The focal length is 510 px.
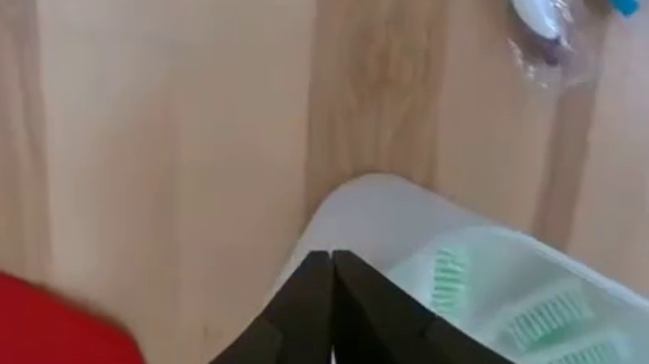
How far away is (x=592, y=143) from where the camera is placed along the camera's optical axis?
0.19 m

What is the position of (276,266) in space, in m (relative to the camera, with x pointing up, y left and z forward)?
(-0.031, 0.018, 0.184)

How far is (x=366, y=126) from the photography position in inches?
6.92

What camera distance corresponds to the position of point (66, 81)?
0.15 meters

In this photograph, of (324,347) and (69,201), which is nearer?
(324,347)

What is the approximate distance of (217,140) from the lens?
0.17 metres

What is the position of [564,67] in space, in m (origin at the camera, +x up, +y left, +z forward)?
(0.040, -0.084, 0.182)

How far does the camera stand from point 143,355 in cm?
18.3

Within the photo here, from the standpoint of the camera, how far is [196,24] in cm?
15.8

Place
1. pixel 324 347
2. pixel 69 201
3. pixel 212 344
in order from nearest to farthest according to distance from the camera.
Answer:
pixel 324 347 → pixel 69 201 → pixel 212 344

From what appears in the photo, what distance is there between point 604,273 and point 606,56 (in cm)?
8.5

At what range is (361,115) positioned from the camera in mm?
174

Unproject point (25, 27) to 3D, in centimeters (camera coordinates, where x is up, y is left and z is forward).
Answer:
(4.8, 9.3, 14.9)

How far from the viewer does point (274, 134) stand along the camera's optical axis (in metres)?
0.17

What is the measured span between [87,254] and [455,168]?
134 millimetres

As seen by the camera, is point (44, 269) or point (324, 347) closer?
point (324, 347)

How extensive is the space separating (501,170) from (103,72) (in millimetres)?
142

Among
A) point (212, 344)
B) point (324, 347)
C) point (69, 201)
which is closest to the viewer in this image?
point (324, 347)

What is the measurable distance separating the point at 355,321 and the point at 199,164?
10.4 cm

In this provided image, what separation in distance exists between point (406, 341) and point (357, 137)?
115mm

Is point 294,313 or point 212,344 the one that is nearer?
point 294,313

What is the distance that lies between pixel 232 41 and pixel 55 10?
5.5cm

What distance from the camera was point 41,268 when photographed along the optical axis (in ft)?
0.55
